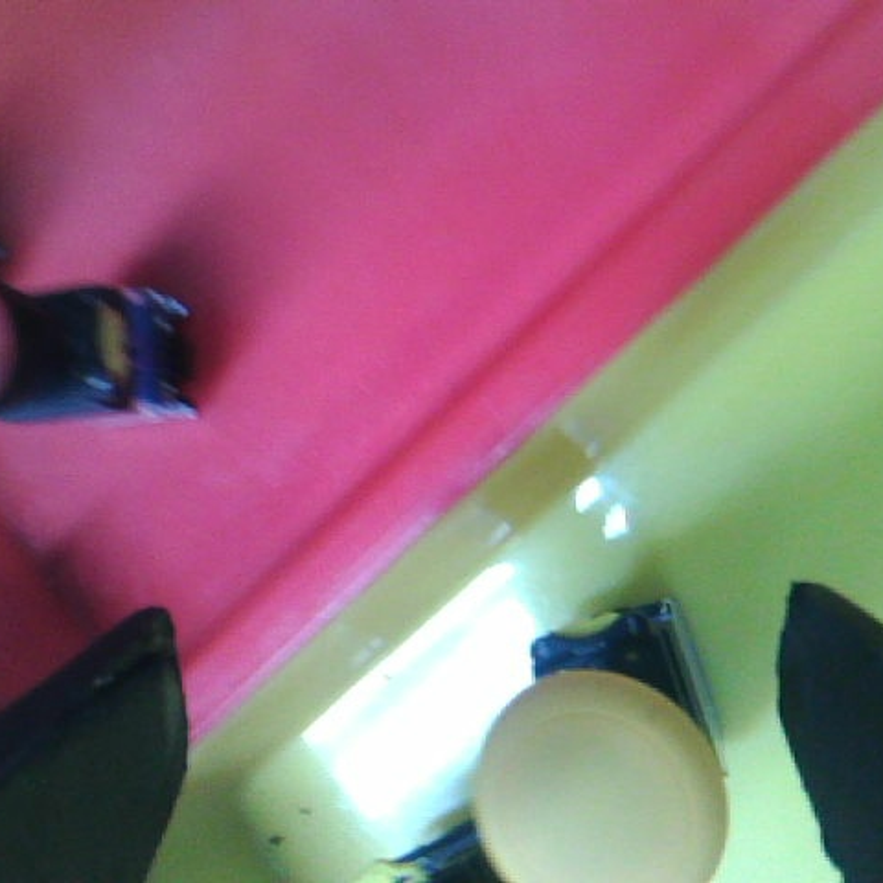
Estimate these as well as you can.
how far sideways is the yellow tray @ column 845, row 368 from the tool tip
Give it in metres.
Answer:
It's 0.077 metres to the right.
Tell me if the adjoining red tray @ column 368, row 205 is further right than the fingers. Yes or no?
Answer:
No
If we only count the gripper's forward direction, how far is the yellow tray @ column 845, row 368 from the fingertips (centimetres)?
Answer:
About 9.0 centimetres, forward only.
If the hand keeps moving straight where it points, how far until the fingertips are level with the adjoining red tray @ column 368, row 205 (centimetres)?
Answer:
13.2 centimetres from the fingertips.
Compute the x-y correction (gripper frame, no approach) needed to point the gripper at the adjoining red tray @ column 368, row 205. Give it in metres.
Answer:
Shift 0.029 metres to the left and 0.042 metres up.
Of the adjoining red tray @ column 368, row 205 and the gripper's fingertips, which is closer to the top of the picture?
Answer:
The adjoining red tray @ column 368, row 205 is closer to the top edge than the gripper's fingertips.
